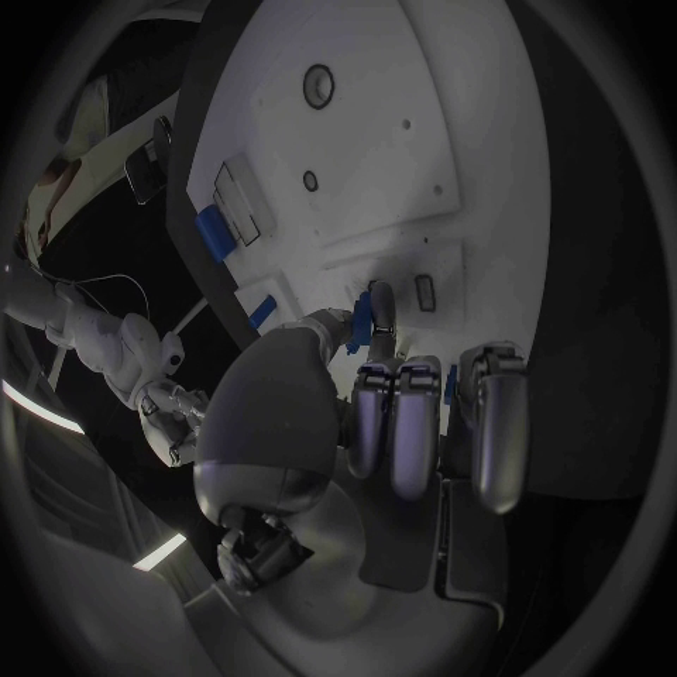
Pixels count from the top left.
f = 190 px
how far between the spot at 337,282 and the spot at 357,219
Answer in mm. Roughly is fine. 54
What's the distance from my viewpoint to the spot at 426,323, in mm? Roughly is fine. 138
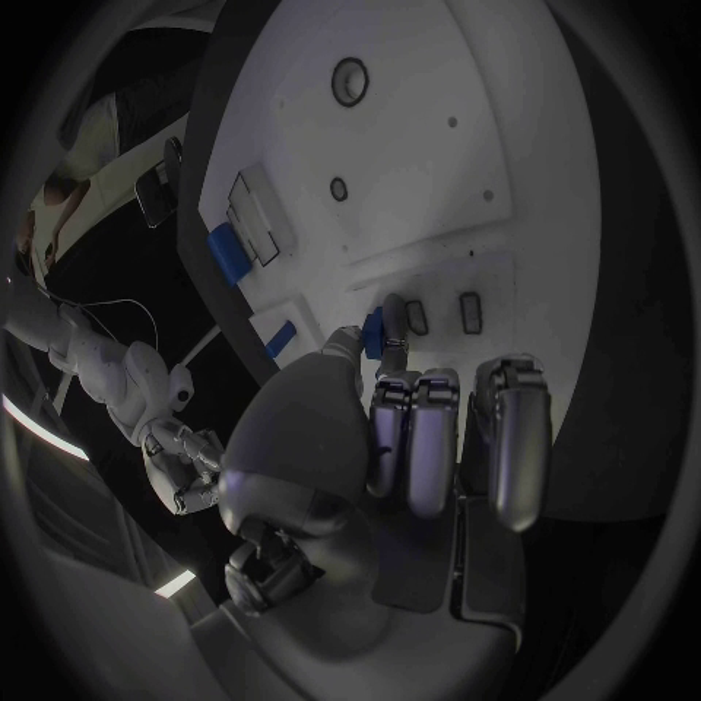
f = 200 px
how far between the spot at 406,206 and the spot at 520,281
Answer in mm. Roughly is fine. 72
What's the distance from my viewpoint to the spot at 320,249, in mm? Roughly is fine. 157
